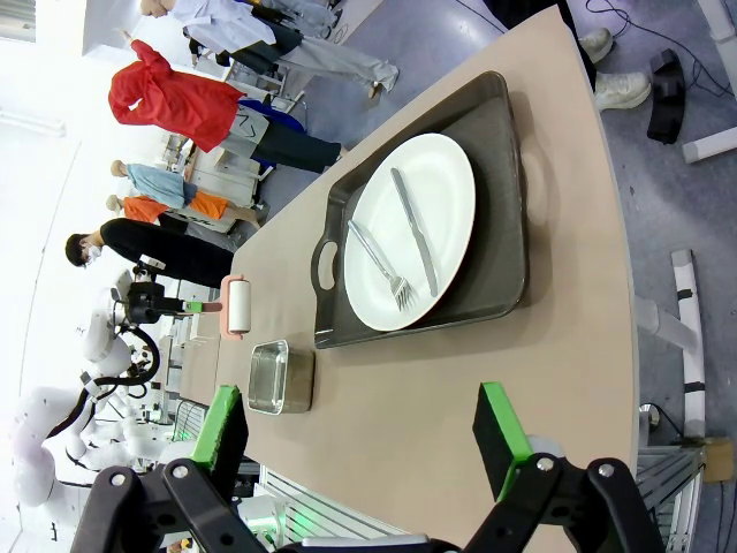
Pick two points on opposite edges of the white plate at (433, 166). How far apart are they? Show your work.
Real size ≈ 25.3 cm
Edge pixels: (377, 328), (442, 135)
Size in the image = √((442 - 377)² + (328 - 135)²) = 204 px
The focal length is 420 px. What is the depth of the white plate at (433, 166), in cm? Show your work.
Depth = focal length · real size / size in the image = 420 · 25.3 / 204 = 52.1 cm
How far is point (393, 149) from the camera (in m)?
0.584
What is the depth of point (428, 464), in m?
0.421
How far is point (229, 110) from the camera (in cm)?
211.8
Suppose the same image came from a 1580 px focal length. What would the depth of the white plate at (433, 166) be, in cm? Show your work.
Depth = focal length · real size / size in the image = 1580 · 25.3 / 204 = 196.0 cm
